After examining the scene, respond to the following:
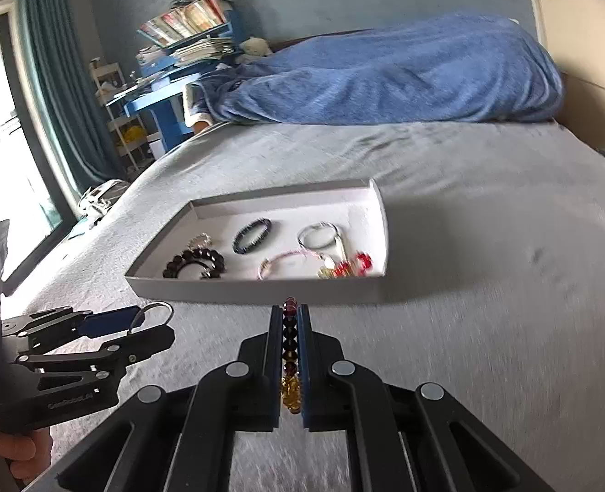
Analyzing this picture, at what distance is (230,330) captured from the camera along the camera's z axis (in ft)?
0.82

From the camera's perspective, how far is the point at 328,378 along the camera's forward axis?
0.231ft

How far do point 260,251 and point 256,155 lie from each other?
403mm

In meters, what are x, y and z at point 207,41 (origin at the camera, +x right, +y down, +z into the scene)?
(-0.421, -0.943, 0.990)

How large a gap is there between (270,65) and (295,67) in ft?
0.51

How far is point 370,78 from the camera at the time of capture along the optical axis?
30.36 inches

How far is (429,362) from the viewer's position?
0.19 metres

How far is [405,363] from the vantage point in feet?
0.63

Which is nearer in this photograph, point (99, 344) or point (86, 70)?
point (99, 344)

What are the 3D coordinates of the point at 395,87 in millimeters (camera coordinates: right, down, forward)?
(298, -493, 750)

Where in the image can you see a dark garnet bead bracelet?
[288, 339]

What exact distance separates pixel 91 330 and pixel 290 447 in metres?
0.17

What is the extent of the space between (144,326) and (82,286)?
0.20 meters

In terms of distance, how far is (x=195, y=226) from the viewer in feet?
1.42

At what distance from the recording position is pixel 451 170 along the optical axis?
1.422 ft

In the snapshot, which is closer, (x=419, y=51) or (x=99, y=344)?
(x=99, y=344)

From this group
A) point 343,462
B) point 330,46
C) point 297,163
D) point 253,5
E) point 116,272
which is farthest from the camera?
point 253,5

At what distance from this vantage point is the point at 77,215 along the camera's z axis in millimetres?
1638
